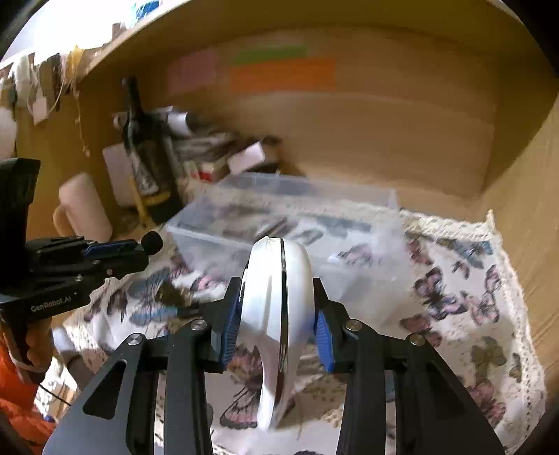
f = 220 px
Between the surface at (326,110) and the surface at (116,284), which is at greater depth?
surface at (326,110)
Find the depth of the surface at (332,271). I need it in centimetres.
17.3
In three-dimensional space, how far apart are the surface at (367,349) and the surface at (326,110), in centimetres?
37.8
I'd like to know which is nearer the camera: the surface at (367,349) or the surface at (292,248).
surface at (367,349)
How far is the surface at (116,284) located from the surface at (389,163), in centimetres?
49.7
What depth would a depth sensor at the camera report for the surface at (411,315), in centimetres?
19.0
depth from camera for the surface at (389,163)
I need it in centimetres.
34.3
